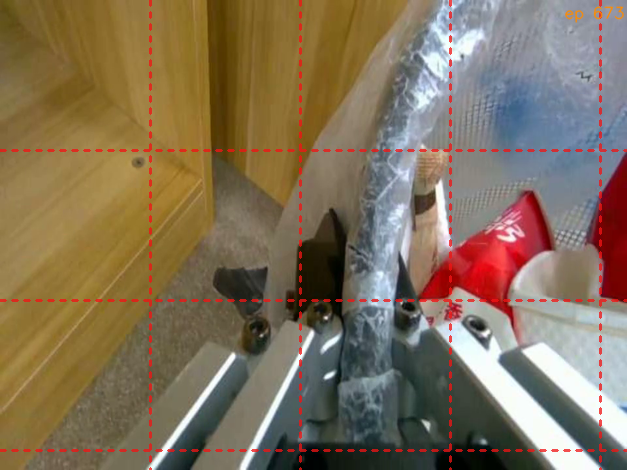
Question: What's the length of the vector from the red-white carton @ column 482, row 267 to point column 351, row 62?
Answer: 231 mm

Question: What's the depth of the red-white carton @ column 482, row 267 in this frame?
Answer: 179 mm

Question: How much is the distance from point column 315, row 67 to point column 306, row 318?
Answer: 313 mm

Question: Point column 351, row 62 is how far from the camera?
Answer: 342 mm

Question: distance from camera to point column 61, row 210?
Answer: 332 mm

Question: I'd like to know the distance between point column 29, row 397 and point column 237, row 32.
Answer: 352 mm

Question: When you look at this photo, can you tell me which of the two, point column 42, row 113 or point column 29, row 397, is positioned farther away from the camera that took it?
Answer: Point column 42, row 113

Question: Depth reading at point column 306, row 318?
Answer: 103 mm

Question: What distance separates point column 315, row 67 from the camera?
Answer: 367 mm

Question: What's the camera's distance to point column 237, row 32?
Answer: 390 mm

